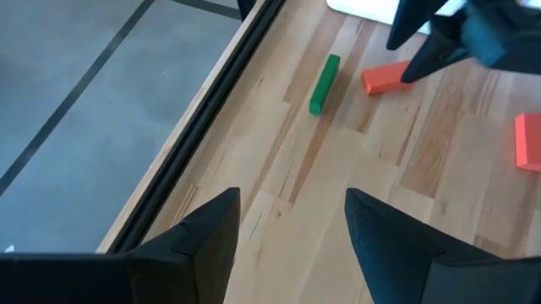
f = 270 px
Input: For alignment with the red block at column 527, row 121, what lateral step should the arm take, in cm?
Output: 26.7 centimetres right to line up with the red block at column 527, row 121.
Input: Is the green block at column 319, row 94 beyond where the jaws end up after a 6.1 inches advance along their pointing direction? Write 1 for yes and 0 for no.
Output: 1
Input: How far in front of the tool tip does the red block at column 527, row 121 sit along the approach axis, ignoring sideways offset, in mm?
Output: I'd say 195 millimetres.
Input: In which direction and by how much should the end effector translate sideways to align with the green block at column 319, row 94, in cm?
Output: 4.6 centimetres right.
